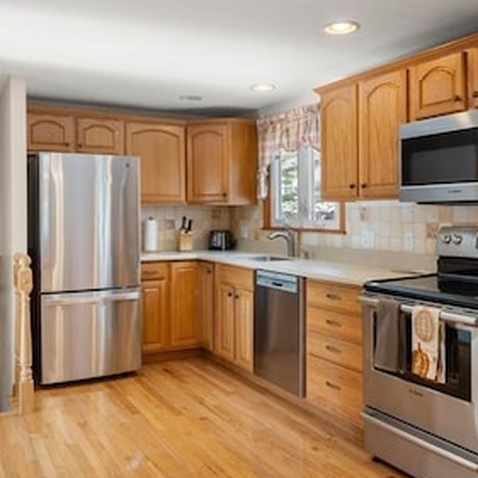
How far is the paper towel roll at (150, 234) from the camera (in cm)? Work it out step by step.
Edge pixels: (151, 217), (151, 252)
Real size ≈ 31.8 cm
Apparent size = 252 - 217 = 35 px
Focal length ≈ 560 px
Depth = focal length * real size / apparent size = 560 * 31.8 / 35 = 508.8 cm
